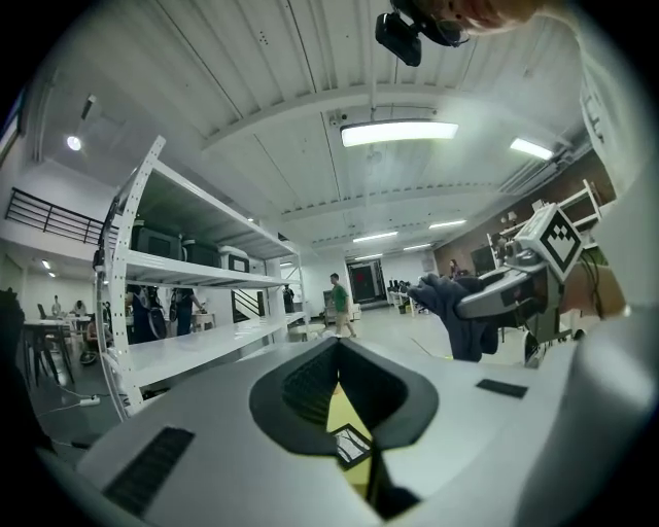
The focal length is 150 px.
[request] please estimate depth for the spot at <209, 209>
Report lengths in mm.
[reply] 818 millimeters
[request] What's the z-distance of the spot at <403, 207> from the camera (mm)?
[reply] 3293 millimeters
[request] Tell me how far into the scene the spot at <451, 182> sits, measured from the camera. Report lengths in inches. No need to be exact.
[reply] 94 inches
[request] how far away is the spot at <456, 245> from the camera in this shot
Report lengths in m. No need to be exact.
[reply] 4.77 meters
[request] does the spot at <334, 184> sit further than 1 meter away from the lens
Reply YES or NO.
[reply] YES
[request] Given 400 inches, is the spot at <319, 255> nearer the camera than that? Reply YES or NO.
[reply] YES
